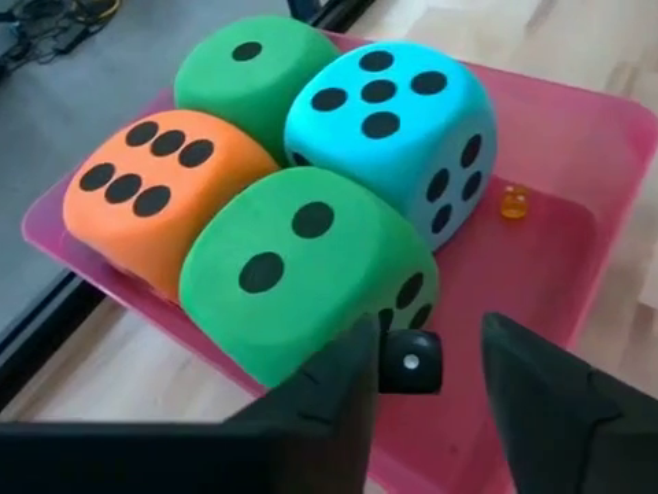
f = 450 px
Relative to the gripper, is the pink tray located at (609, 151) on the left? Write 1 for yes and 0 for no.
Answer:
0
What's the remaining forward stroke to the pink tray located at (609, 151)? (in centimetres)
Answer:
11.9 cm
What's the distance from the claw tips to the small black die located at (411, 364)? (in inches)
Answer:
0.6 in
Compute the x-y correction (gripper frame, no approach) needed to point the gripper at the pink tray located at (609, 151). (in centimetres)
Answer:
right: 9.3 cm; up: 2.8 cm
